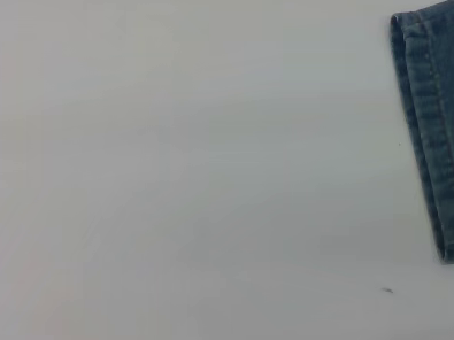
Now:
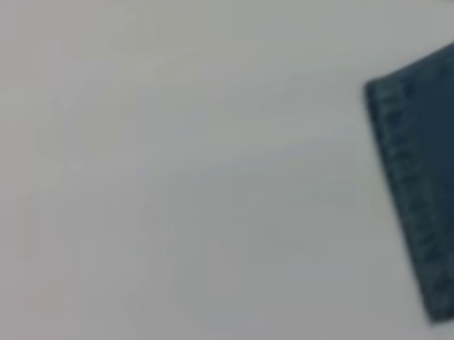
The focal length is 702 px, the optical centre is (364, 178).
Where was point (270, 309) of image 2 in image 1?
[269, 233]
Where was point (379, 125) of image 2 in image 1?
[403, 60]
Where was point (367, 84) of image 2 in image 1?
[394, 17]
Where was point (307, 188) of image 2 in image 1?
[320, 116]
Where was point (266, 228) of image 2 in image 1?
[272, 151]
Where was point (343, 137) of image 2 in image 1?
[363, 69]
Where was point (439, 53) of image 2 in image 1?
out of view
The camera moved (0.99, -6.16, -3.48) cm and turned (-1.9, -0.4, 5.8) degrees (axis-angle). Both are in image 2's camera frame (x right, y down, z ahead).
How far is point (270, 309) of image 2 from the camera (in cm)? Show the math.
In image 1: (269, 233)
Lens distortion: small
Without the rotation = (269, 233) rotated by (1.9, 0.4, -5.8) degrees = (279, 219)
Parallax in y = 219 - 309 = -90 px
Pixels from centre = 219 - 178 = 41 px
Depth = (focal length * move down - pixels from centre * move ahead) / parallax = (702 * (-6.16) - 41 * (-3.48)) / (-90) = (-4324.32 - (-142.68)) / (-90) = -4181.64 / (-90) = 46.5 cm
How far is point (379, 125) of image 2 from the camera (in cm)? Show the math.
In image 1: (403, 60)
Lens distortion: small
Without the rotation = (403, 60) rotated by (1.9, 0.4, -5.8) degrees = (395, 32)
Parallax in y = 32 - 125 = -93 px
Pixels from centre = 32 - 178 = -146 px
Depth = (focal length * move down - pixels from centre * move ahead) / parallax = (702 * (-6.16) - (-146) * (-3.48)) / (-93) = (-4324.32 - 508.08) / (-93) = -4832.4 / (-93) = 52.0 cm
